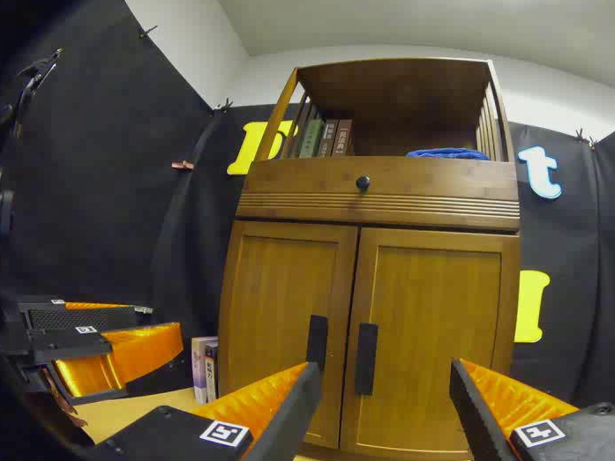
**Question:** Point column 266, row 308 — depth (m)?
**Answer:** 0.503m

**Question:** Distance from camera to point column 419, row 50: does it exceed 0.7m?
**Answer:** yes

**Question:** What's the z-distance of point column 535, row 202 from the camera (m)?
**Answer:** 0.824m

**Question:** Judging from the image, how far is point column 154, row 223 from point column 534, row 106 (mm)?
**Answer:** 1917mm

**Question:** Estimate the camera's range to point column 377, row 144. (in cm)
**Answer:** 94.0cm

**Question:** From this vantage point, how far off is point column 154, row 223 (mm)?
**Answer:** 1012mm

